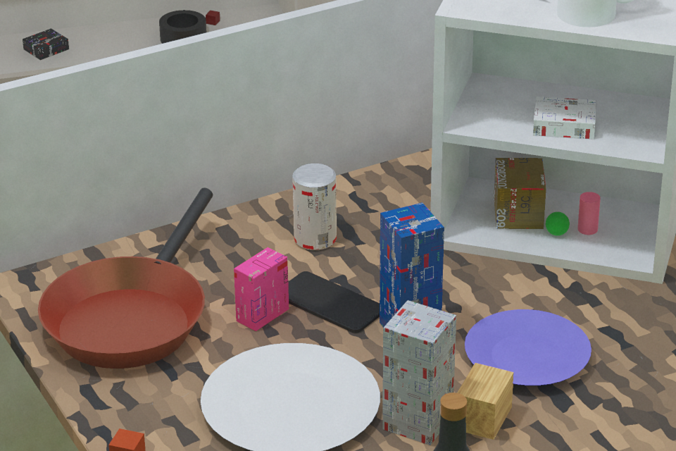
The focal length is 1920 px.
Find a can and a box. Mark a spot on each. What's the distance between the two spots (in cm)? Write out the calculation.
Can: at (315, 206), depth ≈ 291.1 cm
Box: at (261, 289), depth ≈ 275.8 cm
Offset across the image ≈ 14.1 cm
Depth offset = 291.1 - 275.8 = 15.3 cm
Distance = √(offset across the image² + depth offset²) = √(14.1² + 15.3²) = 20.8 cm
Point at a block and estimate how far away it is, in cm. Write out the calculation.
Position in the image: (486, 399)
Edge pixels: (475, 434), (492, 367)
Size in pixels = √((492 - 475)² + (434 - 367)²) = 69 px
Actual size ≈ 9.4 cm
Distance = focal length · actual size / size in pixels = 1920 · 9.4 / 69 = 261.6 cm
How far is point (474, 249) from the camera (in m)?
2.943
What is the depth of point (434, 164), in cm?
288.1
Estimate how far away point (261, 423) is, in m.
2.605
